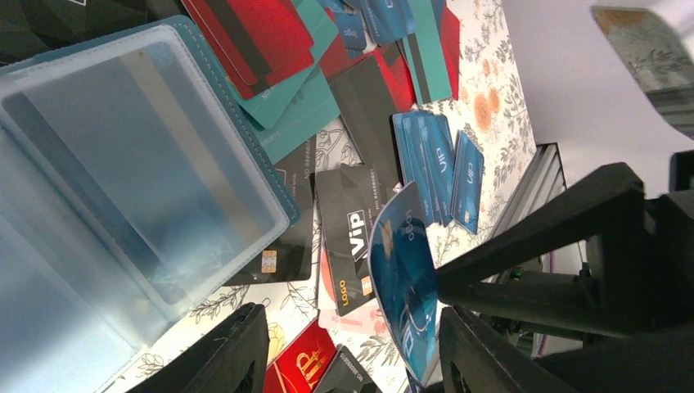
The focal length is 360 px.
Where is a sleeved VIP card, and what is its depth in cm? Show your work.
Location: (348, 186)
Edges: (344, 165), (365, 302)
Apparent size = sqrt((365 - 344)^2 + (302 - 165)^2) = 139 px
Physical size: about 8.6 cm
Depth = focal length * physical size / apparent size = 360 * 8.6 / 139 = 22.3 cm
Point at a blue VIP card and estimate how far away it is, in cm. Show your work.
Location: (468, 175)
Edges: (465, 228), (471, 140)
Apparent size = sqrt((471 - 465)^2 + (228 - 140)^2) = 88 px
Physical size: about 8.7 cm
Depth = focal length * physical size / apparent size = 360 * 8.7 / 88 = 35.6 cm
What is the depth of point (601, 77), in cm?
48.7
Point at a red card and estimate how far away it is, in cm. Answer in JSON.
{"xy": [295, 372], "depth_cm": 18.4}
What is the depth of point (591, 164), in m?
0.556
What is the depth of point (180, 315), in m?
0.138
